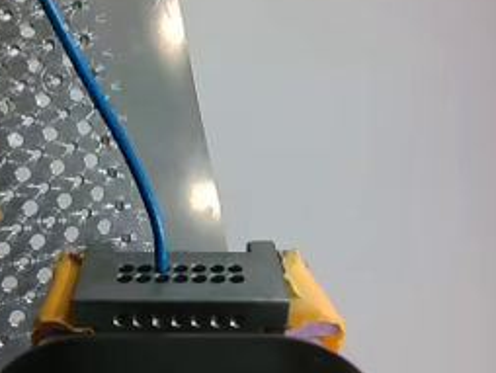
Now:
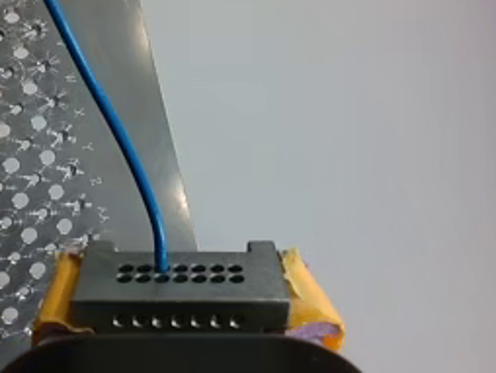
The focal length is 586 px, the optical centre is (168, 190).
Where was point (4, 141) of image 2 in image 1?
[17, 151]
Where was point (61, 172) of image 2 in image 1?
[69, 182]
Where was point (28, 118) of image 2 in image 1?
[40, 129]
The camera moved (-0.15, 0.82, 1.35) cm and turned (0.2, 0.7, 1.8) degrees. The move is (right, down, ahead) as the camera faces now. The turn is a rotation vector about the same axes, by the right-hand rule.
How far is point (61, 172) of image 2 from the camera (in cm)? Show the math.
Match in image 1: (69, 182)
Lens distortion: small
Corrected for the turn = (69, 182) rotated by (-0.2, -0.7, -1.8) degrees = (61, 187)
Parallax in y = 187 - 172 = 15 px
Pixels from centre = 187 - 190 = -3 px
Depth = (focal length * move down - pixels from centre * move ahead) / parallax = (586 * 0.82 - (-3) * 1.35) / 15 = (480.52 - (-4.05)) / 15 = 484.57 / 15 = 32.3 cm
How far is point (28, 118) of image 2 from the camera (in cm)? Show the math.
Match in image 1: (40, 129)
Lens distortion: small
Corrected for the turn = (40, 129) rotated by (-0.2, -0.7, -1.8) degrees = (31, 135)
Parallax in y = 135 - 118 = 17 px
Pixels from centre = 135 - 190 = -55 px
Depth = (focal length * move down - pixels from centre * move ahead) / parallax = (586 * 0.82 - (-55) * 1.35) / 17 = (480.52 - (-74.25)) / 17 = 554.77 / 17 = 32.6 cm
